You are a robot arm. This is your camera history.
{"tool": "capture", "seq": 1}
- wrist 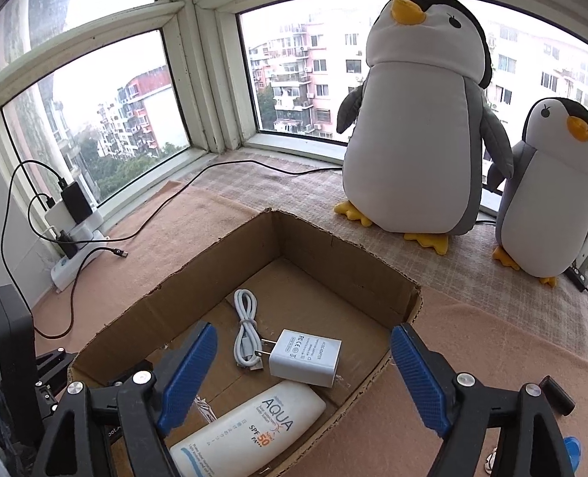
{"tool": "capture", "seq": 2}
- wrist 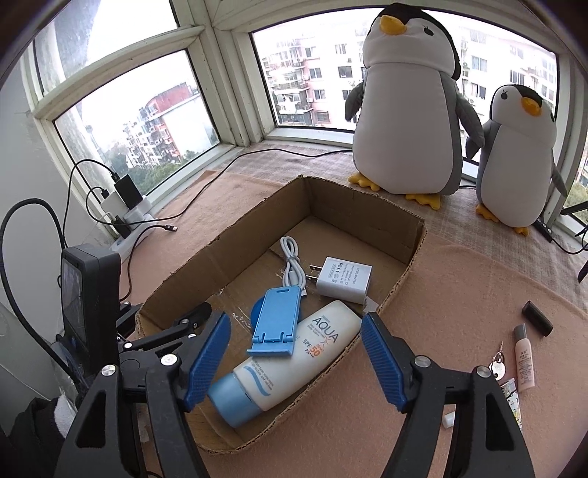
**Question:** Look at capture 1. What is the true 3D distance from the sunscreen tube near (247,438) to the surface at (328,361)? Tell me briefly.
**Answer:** Estimated: 7.9 centimeters.

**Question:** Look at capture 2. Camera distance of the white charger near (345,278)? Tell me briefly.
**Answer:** 20.6 centimeters.

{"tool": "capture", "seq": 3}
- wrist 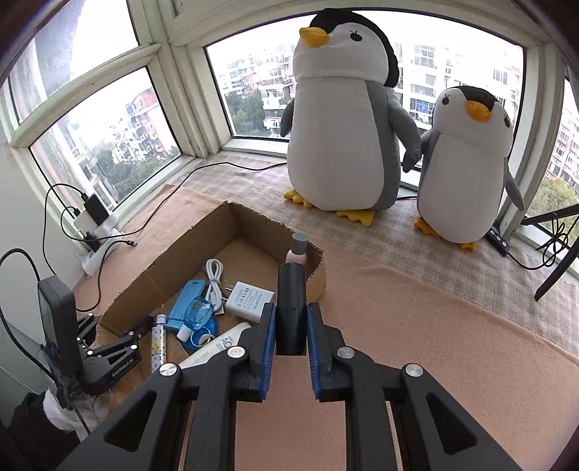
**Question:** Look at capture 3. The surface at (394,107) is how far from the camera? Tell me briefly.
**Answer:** Looks like 20.6 centimeters.

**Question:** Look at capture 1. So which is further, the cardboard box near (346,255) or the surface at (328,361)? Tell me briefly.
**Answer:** Farther: the cardboard box near (346,255)

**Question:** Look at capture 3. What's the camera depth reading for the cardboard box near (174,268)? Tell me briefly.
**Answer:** I'd estimate 27.0 centimeters.

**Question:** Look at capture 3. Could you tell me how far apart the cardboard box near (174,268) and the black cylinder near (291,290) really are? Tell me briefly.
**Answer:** My estimate is 21.7 centimeters.

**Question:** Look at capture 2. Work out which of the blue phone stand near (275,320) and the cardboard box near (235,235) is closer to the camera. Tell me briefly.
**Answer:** The blue phone stand is nearer.

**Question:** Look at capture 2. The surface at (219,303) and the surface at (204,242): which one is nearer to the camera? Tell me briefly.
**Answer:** The surface at (219,303), I think.

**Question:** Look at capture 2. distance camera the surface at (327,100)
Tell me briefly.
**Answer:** It's roughly 41.6 centimeters from the lens.

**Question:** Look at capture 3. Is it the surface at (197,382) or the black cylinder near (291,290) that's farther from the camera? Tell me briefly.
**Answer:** The black cylinder near (291,290) is farther.

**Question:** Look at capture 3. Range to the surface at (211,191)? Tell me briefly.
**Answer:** It's about 44.1 centimeters away.

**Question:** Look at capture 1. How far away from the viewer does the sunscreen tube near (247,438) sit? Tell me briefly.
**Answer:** About 13.0 centimeters from the camera.

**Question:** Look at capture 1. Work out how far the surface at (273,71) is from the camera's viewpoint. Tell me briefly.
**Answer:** Roughly 43.8 centimeters.

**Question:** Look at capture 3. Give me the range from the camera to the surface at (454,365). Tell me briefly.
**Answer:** It's roughly 16.8 centimeters from the lens.

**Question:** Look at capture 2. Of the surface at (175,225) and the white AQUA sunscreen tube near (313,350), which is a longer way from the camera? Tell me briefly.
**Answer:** The surface at (175,225) is more distant.

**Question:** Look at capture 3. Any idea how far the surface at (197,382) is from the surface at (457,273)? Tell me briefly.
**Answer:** approx 30.4 centimeters

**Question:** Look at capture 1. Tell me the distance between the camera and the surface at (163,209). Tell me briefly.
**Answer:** 41.4 centimeters or so.

